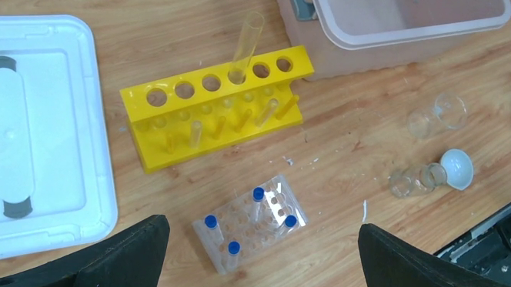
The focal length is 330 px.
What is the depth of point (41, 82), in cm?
41.6
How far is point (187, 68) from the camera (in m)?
0.47
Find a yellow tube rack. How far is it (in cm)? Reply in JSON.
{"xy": [183, 102], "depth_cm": 36.7}
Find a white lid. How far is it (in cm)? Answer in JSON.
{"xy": [20, 152], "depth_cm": 39.6}
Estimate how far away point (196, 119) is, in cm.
43.8
